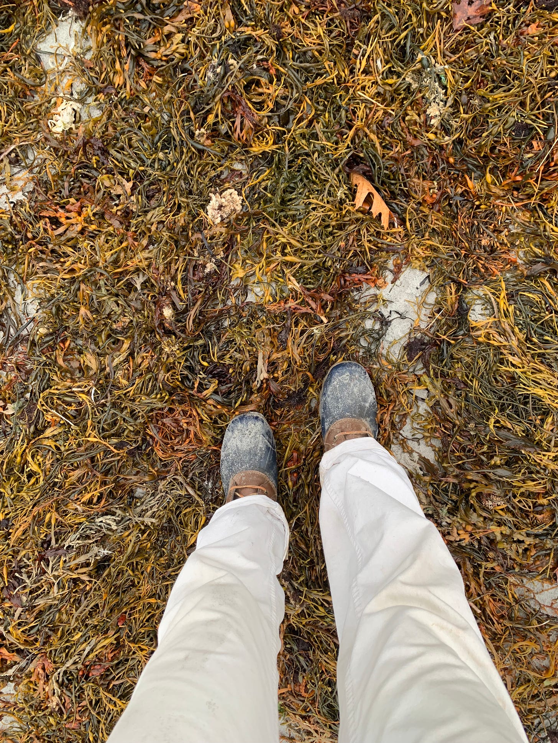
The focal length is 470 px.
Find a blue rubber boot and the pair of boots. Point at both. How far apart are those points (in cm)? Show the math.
Blue rubber boot: pixel (248, 458), depth ≈ 89.1 cm
Pair of boots: pixel (260, 440), depth ≈ 91.3 cm
Gap in the image plane ≈ 3.6 cm
Depth gap = 91.3 - 89.1 = 2.2 cm
Distance = √(gap in the image plane² + depth gap²) = √(3.6² + 2.2²) = 4.2 cm
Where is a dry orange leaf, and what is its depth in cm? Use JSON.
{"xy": [368, 201], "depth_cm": 91.0}
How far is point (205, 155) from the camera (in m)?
0.920
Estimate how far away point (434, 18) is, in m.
0.867
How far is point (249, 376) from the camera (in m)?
0.947
